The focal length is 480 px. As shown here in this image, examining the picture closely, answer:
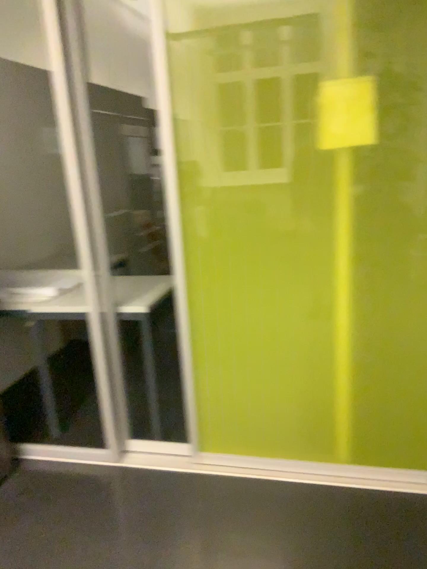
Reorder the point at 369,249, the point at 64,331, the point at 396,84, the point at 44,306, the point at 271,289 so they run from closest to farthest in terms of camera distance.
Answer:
the point at 396,84 < the point at 369,249 < the point at 271,289 < the point at 44,306 < the point at 64,331

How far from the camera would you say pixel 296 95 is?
1.73 metres

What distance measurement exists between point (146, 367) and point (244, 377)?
111 centimetres

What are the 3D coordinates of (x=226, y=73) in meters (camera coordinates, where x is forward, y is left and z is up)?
(1.76, -0.05, 0.76)

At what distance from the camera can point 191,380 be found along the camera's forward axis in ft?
6.88

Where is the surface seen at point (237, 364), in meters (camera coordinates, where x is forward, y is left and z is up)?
(2.06, -0.11, -0.37)

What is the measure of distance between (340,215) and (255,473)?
1166 millimetres

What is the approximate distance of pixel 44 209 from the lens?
3229 millimetres

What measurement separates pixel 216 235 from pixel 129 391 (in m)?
1.41

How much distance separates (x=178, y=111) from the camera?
1.80 m

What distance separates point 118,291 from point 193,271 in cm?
42

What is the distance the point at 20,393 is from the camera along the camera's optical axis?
2680 mm

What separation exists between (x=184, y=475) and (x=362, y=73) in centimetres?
177

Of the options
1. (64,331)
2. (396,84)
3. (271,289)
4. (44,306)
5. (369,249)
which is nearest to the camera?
(396,84)

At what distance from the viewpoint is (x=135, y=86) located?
1.80 metres

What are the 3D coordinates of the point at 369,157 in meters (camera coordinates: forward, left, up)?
(1.73, -0.57, 0.44)

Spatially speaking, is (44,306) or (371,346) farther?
(44,306)

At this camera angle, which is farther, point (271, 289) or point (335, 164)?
point (271, 289)

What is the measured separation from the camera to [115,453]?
2.26m

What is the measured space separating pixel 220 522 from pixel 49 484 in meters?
0.81

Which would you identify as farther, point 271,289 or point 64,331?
point 64,331

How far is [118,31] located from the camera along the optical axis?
183 centimetres

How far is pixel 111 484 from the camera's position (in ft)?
6.86
